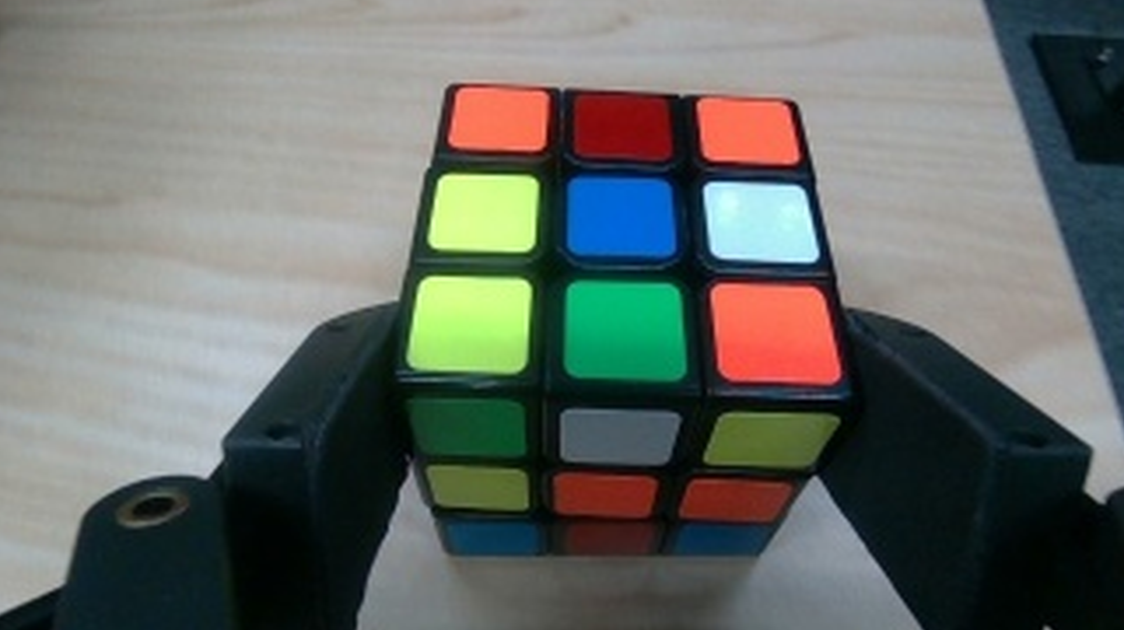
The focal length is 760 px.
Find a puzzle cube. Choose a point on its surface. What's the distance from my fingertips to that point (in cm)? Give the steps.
Where the fingertips would meet: pixel (598, 372), depth ≈ 11.2 cm
Puzzle cube: pixel (621, 313), depth ≈ 8.5 cm
Forward = object depth - fingertip depth = 8.5 - 11.2 = -2.7 cm
Right of the fingertips ≈ 0.0 cm
Down from the fingertips ≈ -0.8 cm
Distance = √(forward² + right² + down²) = √((-2.7)² + 0.0² + (-0.8)²) = 2.8 cm
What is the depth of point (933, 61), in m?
0.215
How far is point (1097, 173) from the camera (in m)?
1.112
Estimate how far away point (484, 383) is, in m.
0.080
